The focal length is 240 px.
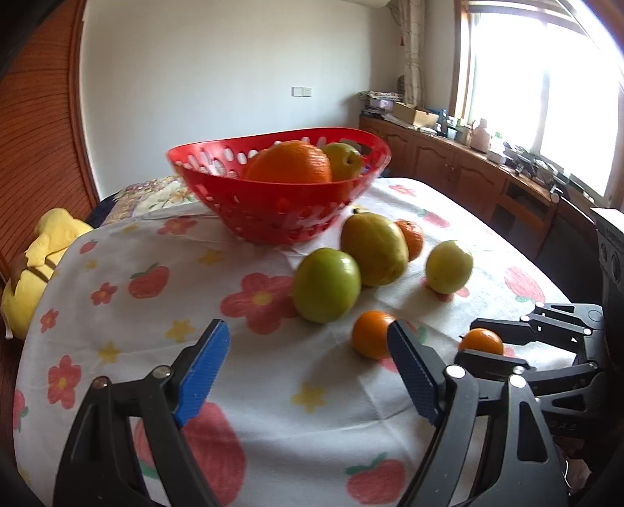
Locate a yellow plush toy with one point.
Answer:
[35,265]

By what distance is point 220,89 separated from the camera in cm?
144.5

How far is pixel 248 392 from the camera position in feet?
0.43

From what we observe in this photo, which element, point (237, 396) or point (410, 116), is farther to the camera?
point (410, 116)

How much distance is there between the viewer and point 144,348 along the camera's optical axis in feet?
0.47

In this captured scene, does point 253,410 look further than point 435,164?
No

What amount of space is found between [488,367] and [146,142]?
2.24 meters

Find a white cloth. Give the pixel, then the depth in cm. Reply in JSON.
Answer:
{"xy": [273, 390], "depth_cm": 13.4}

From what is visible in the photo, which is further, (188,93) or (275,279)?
(188,93)

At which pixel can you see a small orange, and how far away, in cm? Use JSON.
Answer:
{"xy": [371, 334], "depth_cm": 14.2}

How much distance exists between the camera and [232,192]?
16.6cm

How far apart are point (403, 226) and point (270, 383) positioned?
0.18m

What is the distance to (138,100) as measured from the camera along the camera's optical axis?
3.956ft

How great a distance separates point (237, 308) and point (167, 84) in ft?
6.68

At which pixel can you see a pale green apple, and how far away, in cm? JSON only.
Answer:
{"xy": [449, 266], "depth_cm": 18.1}

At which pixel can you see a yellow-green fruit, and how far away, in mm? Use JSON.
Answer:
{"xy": [343, 160], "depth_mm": 243}

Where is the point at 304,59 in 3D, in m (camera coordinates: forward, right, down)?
(1.471, -0.047, -1.653)

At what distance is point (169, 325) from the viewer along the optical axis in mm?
164

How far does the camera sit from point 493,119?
1.18m

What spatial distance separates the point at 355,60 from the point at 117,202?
213.8 centimetres

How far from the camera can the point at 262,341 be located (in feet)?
0.53

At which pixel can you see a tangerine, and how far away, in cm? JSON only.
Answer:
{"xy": [412, 238], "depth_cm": 21.7}

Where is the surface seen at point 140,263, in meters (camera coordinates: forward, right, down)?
(0.220, -0.190, 0.005)
